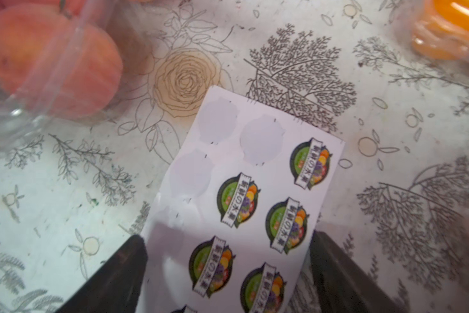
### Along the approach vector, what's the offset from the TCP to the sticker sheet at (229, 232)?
0.8cm

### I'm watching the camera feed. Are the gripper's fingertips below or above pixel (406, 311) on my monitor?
above

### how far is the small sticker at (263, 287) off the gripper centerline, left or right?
right 1.6cm

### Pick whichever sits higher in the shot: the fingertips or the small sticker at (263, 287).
the fingertips

